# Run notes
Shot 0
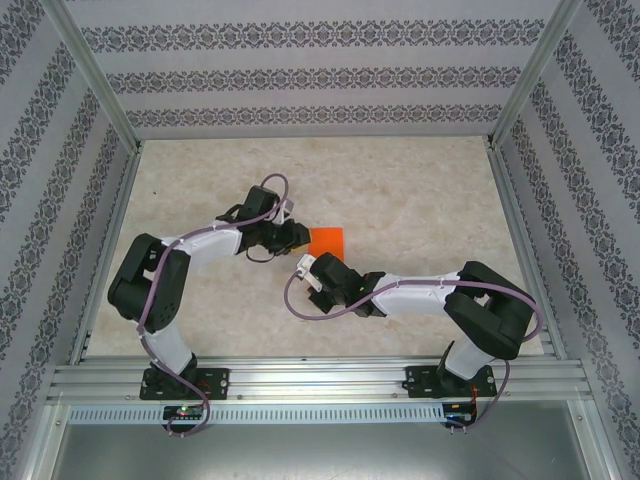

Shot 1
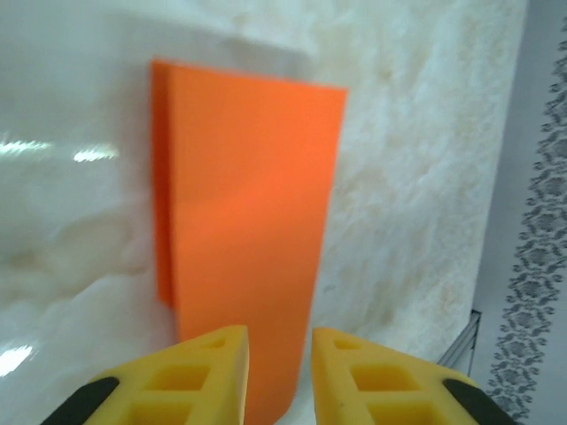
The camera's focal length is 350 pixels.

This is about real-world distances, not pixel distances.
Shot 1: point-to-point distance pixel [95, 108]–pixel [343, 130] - 145 millimeters.
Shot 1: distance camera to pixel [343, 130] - 216 millimeters.
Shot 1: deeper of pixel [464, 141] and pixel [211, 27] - Pixel [464, 141].
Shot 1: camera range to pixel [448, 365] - 551 millimeters.
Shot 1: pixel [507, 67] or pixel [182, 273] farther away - Pixel [507, 67].
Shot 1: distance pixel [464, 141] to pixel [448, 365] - 364 millimeters.
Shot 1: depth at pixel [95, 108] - 113 millimeters.
